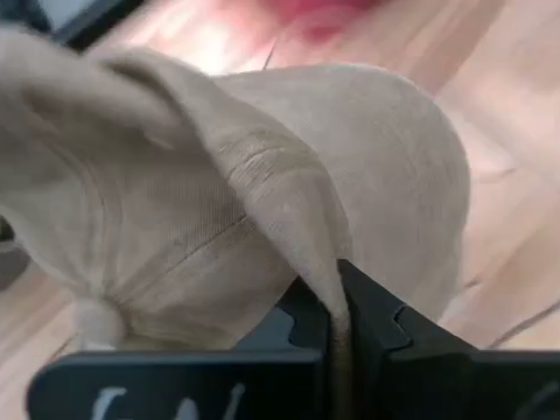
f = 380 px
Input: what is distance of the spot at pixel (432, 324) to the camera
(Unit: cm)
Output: 6.6 centimetres
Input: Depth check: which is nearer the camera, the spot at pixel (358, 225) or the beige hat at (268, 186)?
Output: The beige hat at (268, 186)
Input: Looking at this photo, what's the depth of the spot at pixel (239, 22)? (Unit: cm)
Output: 35.1 centimetres
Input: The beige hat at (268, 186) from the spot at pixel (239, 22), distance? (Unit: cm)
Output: 30.7 centimetres
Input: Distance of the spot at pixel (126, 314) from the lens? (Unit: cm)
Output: 13.1 centimetres
